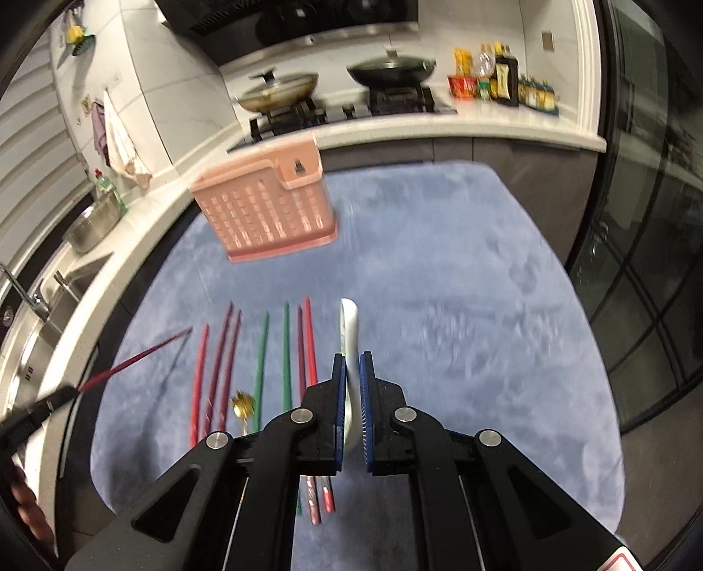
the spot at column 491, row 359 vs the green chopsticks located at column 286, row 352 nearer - the spot at column 491, row 359
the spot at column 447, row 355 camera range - 24.7 cm
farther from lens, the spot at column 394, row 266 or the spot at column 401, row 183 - the spot at column 401, row 183
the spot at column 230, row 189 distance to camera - 31.1 cm
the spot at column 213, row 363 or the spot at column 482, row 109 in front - the spot at column 213, row 363
